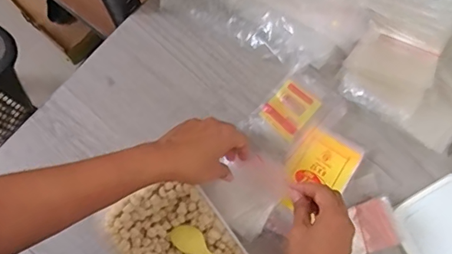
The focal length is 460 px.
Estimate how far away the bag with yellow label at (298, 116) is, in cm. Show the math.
Edge pixels: (327, 83), (259, 151)
True size: about 13.2 cm
Size in pixels = sqrt((327 - 259)^2 + (151 - 83)^2) = 96 px
Distance = focal length * true size / size in pixels = 460 * 13.2 / 96 = 63.2 cm
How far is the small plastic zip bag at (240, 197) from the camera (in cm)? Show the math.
Edge pixels: (275, 161), (231, 228)
True size: about 10.3 cm
Size in pixels = sqrt((275 - 231)^2 + (228 - 161)^2) = 80 px
Distance = focal length * true size / size in pixels = 460 * 10.3 / 80 = 59.2 cm
